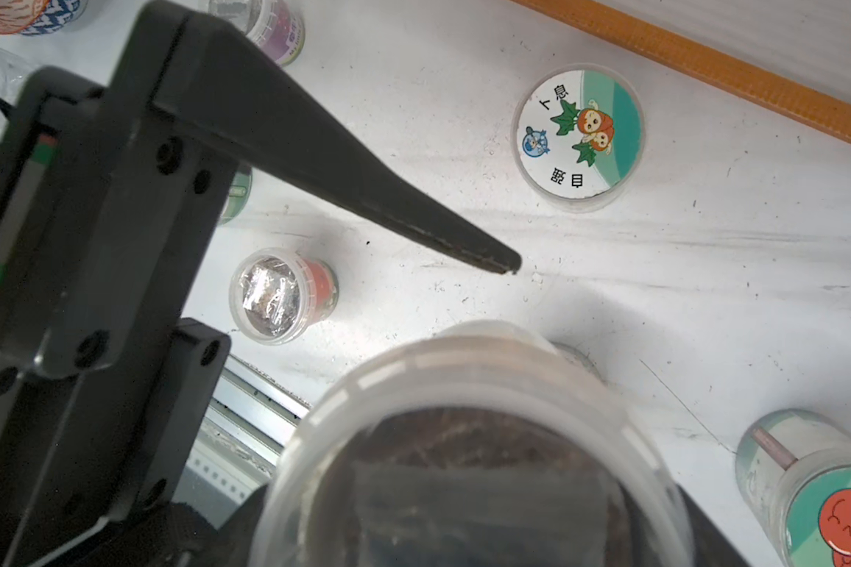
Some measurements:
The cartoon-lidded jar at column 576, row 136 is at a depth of 30.6 cm.
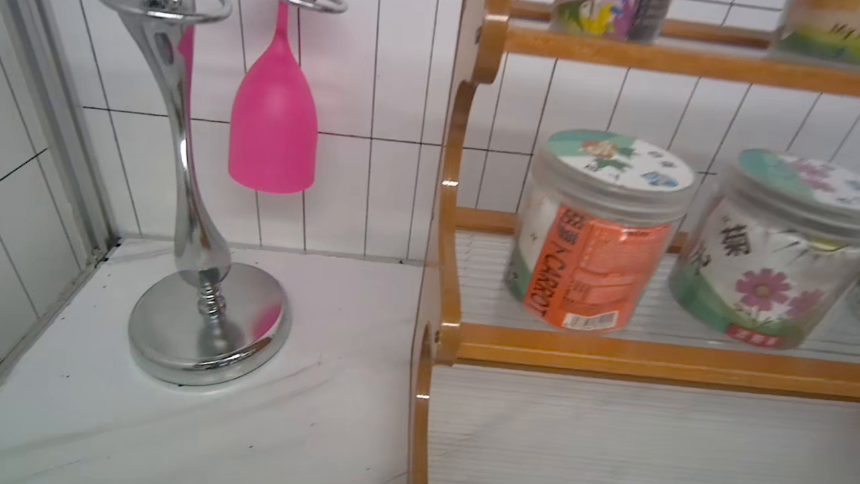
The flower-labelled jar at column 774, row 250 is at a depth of 23.3 cm.
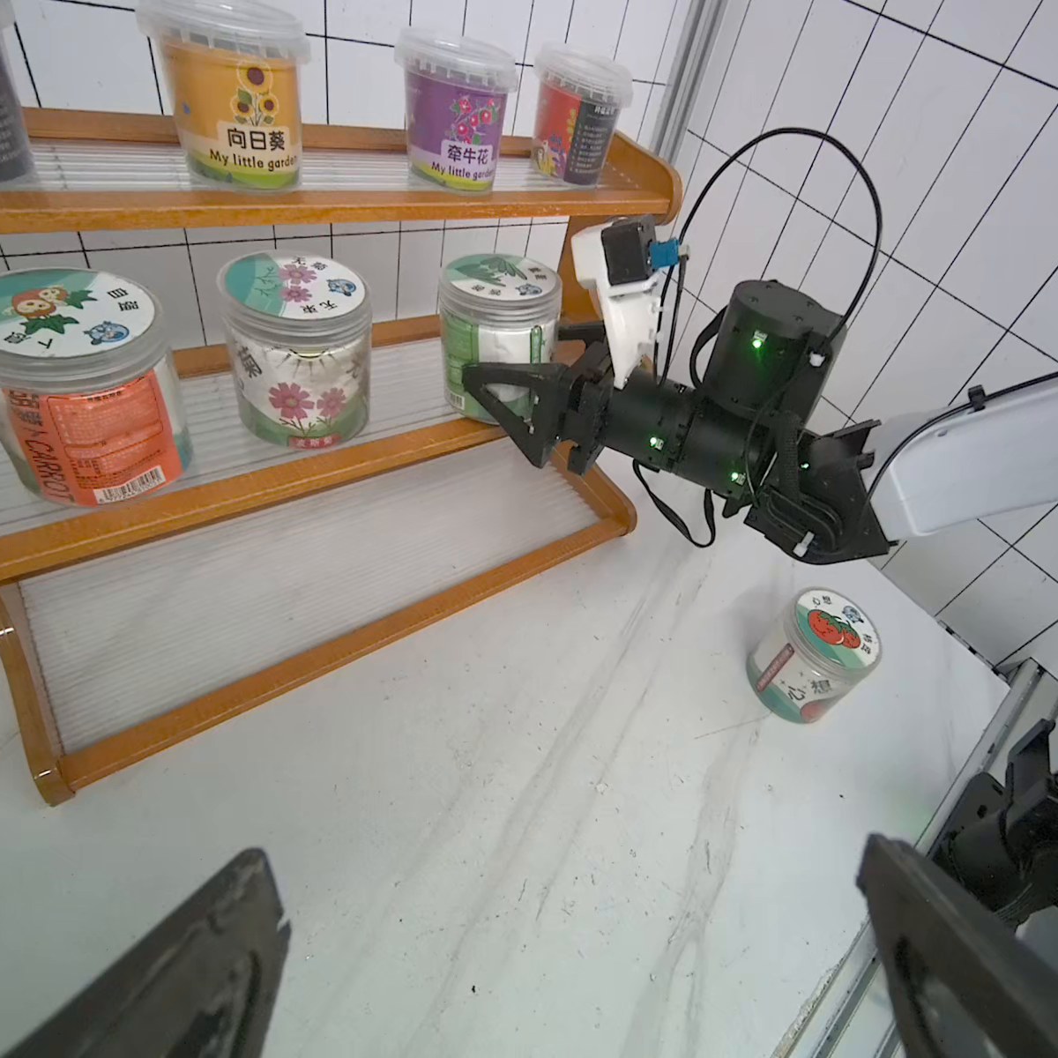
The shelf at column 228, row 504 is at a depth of 33.2 cm.
